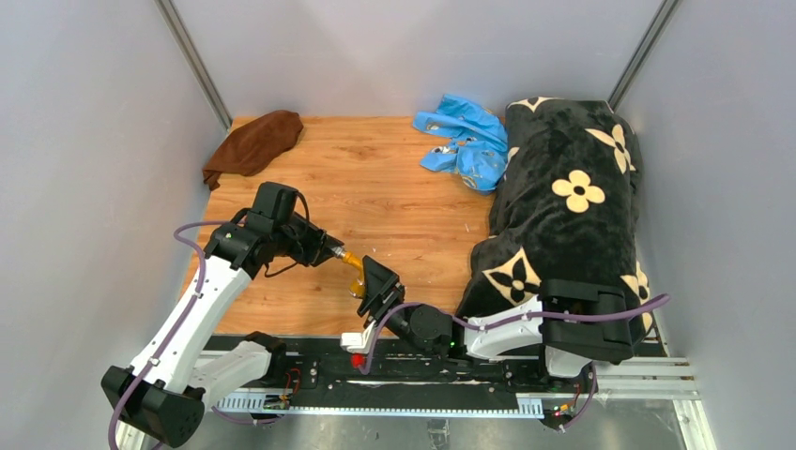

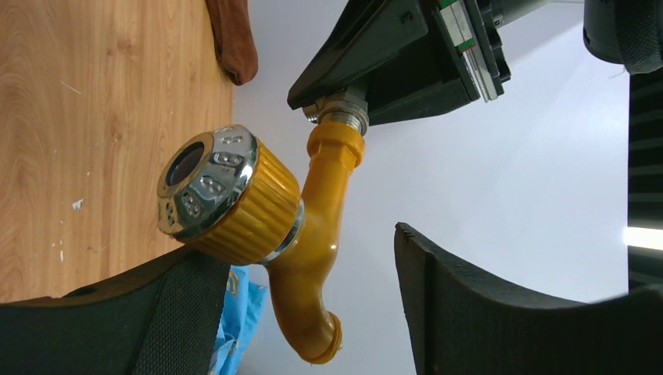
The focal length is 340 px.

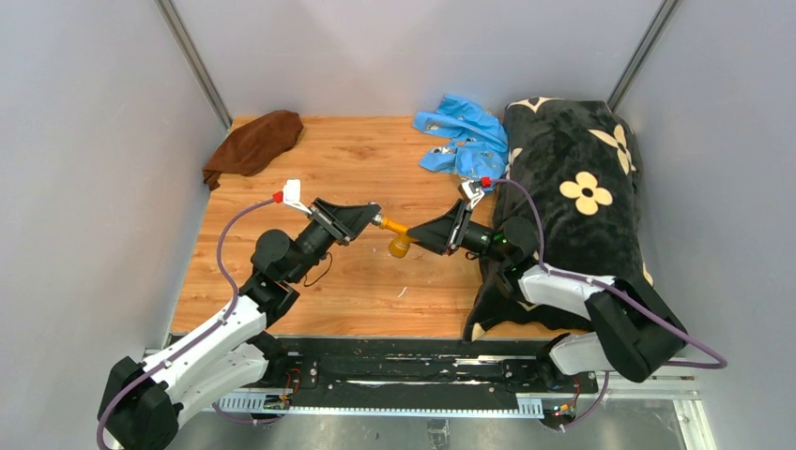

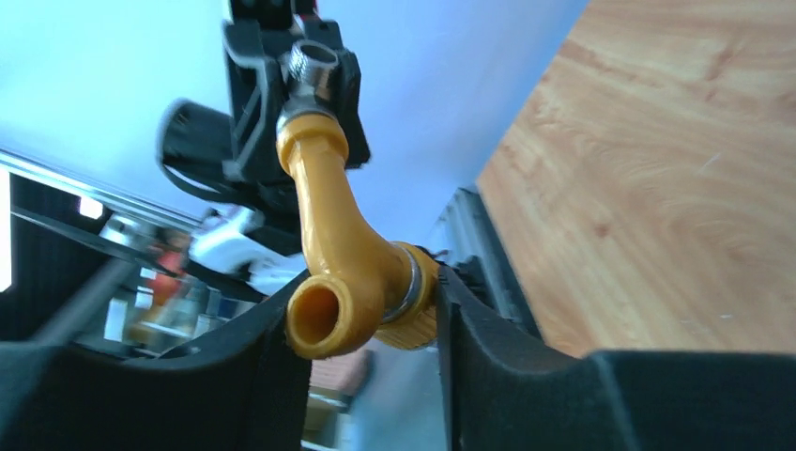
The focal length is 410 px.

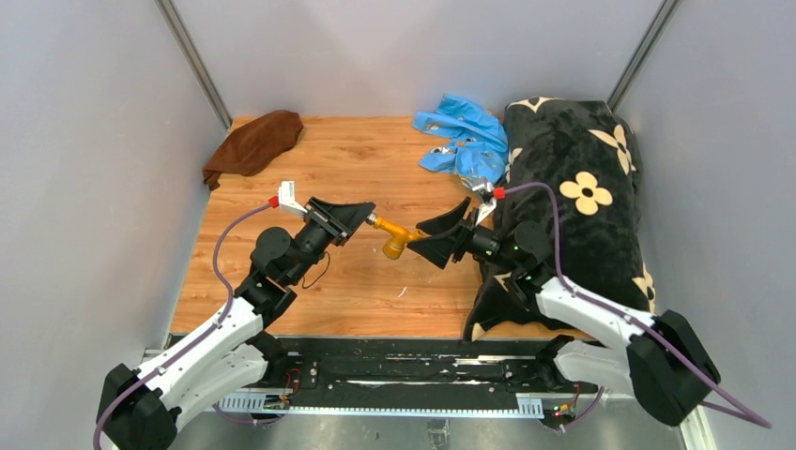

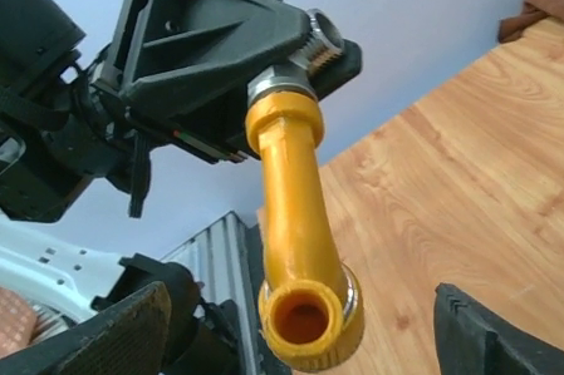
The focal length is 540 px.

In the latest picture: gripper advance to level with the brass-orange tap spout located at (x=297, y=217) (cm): 2.2
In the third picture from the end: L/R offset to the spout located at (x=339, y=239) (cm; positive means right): -1.0
